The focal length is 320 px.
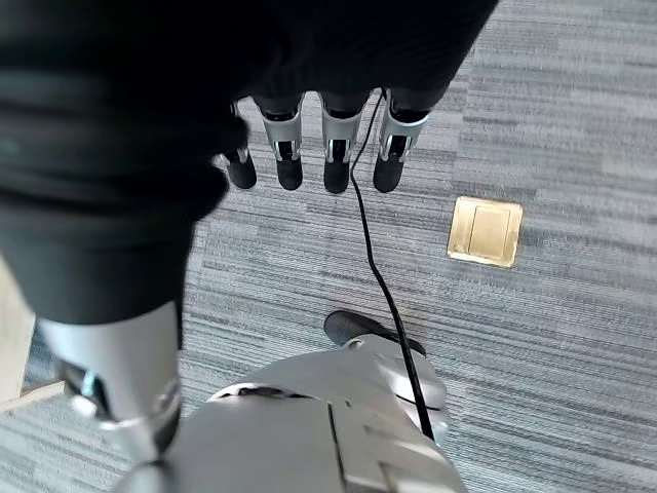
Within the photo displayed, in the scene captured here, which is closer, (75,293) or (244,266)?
(75,293)

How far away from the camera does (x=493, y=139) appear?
21.39 inches

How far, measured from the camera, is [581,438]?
49.5cm

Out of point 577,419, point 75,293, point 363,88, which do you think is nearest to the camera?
point 75,293

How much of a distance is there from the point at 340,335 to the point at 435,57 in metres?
0.504

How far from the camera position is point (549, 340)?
0.510 metres

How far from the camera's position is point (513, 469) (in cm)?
50.8

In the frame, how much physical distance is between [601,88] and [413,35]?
0.654m

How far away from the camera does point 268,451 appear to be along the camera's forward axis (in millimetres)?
100

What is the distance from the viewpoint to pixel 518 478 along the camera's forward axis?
50.6cm

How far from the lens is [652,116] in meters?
0.494

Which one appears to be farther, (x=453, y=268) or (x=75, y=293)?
(x=453, y=268)

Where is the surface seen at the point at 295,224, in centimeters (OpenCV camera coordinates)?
(-3.4, -6.7, 58.4)

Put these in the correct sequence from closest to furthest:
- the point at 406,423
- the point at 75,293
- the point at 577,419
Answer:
the point at 75,293 < the point at 406,423 < the point at 577,419

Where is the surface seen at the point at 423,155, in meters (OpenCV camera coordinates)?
(0.190, -0.184, 0.564)

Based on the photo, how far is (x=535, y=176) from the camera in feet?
1.734

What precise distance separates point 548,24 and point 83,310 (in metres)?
0.744

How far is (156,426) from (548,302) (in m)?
0.601

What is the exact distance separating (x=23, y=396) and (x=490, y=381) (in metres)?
0.798

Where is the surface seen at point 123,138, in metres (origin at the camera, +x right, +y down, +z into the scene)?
(-0.025, -0.016, 0.043)

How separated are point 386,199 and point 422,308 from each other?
7.78 inches

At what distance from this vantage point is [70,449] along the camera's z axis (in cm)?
64.3

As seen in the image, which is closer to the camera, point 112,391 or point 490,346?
point 112,391
